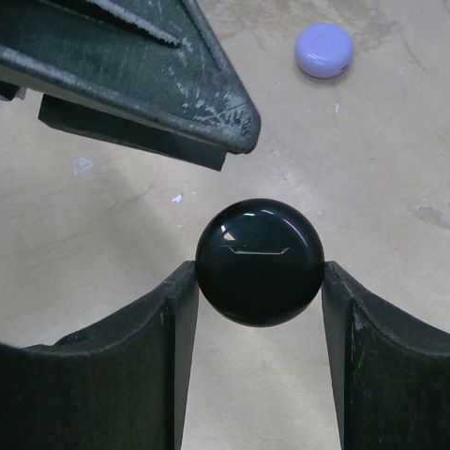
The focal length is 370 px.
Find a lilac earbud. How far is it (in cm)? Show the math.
Pixel: (323, 46)
Edges: (295, 50), (352, 50)
Apparent size = 352 - 295 = 57 px
Real size ~ 4.7 cm
Depth = focal length * real size / apparent size = 370 * 4.7 / 57 = 30.5 cm
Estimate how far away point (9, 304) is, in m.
0.262
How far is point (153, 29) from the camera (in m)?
0.099
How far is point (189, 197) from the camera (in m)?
0.285
